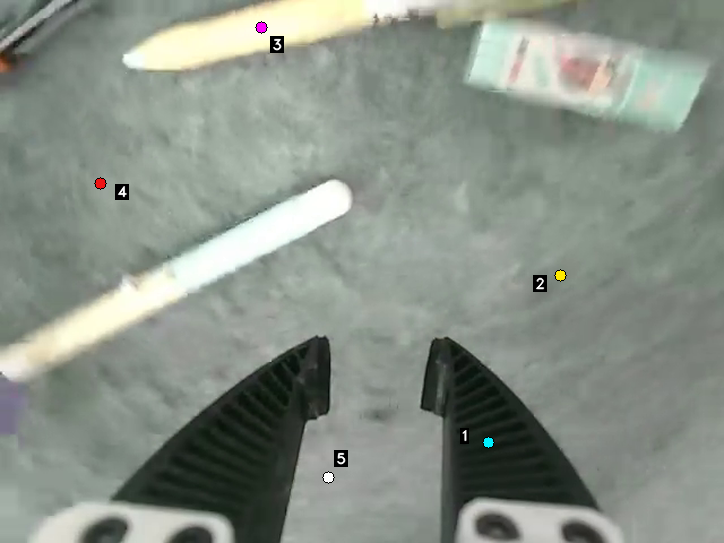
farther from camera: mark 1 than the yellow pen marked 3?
no
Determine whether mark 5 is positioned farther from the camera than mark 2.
yes
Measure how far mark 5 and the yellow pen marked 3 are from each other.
0.169 meters
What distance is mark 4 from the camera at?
0.163 meters
